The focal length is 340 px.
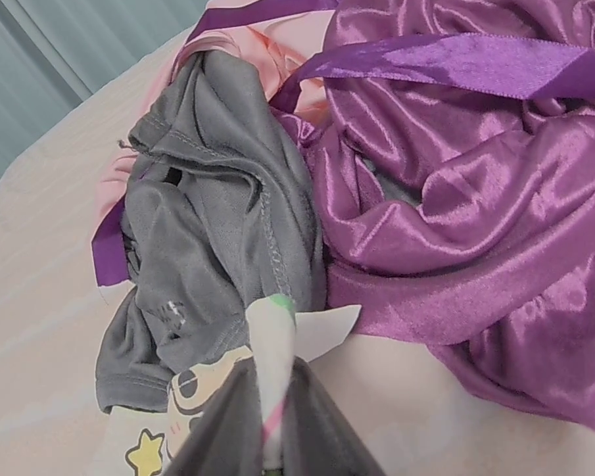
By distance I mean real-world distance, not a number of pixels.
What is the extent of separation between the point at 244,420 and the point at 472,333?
2.75 inches

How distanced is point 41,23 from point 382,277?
55.18 inches

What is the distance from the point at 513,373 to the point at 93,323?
0.744 ft

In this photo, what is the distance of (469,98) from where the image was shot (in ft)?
0.333

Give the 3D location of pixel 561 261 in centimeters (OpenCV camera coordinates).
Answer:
(7.3, 0.9, 8.4)

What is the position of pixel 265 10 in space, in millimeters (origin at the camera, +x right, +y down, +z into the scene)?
(-15, -116, 150)

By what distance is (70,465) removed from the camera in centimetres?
14.0

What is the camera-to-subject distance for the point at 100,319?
201 mm

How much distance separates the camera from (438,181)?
102 millimetres

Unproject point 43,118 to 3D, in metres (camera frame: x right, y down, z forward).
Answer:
(-1.026, -0.456, 1.087)

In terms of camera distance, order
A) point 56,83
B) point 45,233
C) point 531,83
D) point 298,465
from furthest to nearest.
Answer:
point 56,83 > point 45,233 > point 531,83 > point 298,465

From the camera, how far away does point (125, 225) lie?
174 mm

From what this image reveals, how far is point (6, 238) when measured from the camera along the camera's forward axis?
15.83 inches

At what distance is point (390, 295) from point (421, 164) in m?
0.043

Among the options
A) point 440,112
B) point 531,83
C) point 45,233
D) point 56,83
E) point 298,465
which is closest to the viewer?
point 298,465

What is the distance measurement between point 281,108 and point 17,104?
145.9cm

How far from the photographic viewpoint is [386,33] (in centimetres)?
11.1

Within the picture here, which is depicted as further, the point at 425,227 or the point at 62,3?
the point at 62,3

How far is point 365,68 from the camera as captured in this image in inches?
4.31

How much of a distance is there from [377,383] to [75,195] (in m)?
0.391

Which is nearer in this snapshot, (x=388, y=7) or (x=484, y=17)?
(x=484, y=17)

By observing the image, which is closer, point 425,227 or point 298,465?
point 298,465

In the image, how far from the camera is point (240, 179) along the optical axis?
0.436ft
